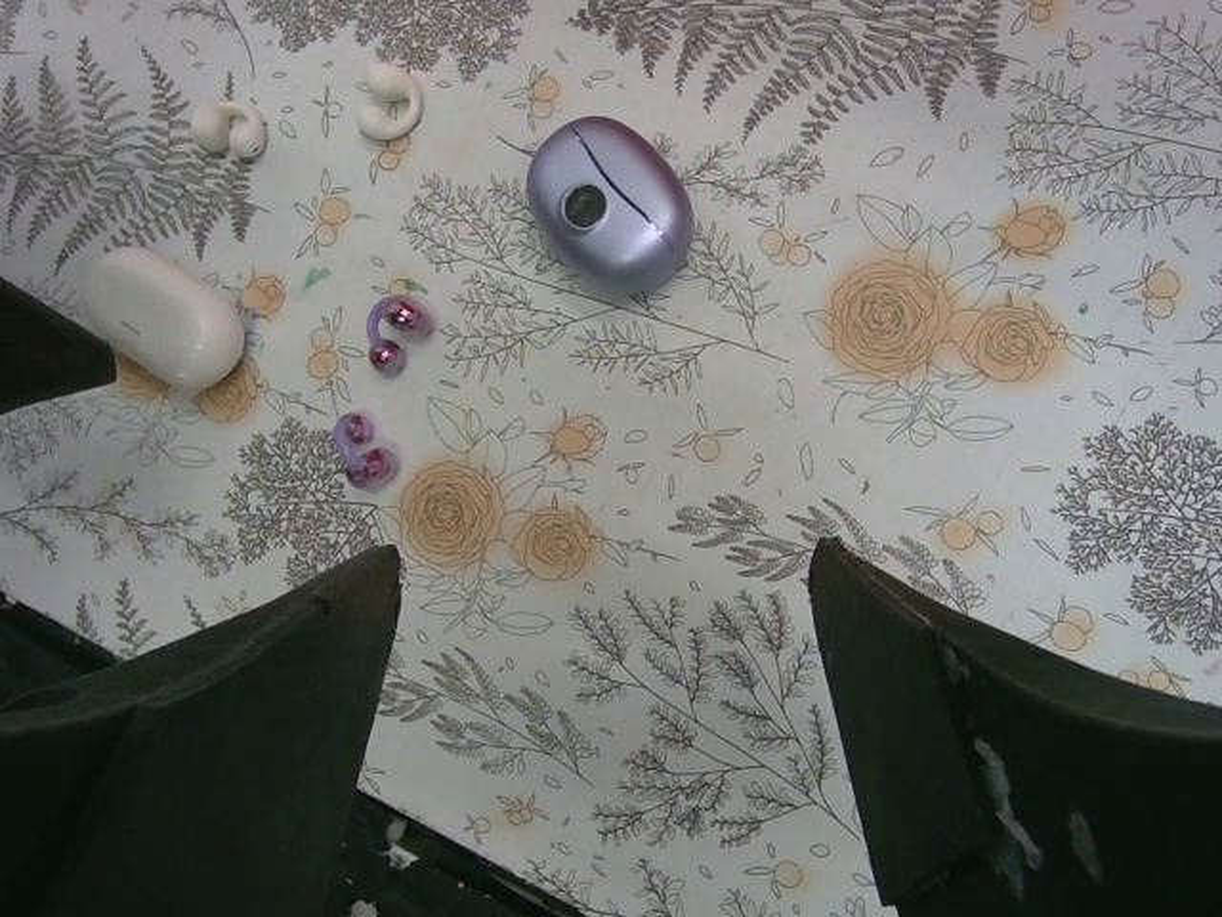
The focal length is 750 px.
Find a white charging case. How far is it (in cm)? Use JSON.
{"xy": [159, 316], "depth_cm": 27.6}
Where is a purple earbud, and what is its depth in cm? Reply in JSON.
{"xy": [375, 467], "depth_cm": 27.2}
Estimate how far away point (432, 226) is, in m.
0.287
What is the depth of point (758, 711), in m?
0.259
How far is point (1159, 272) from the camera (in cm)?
24.8
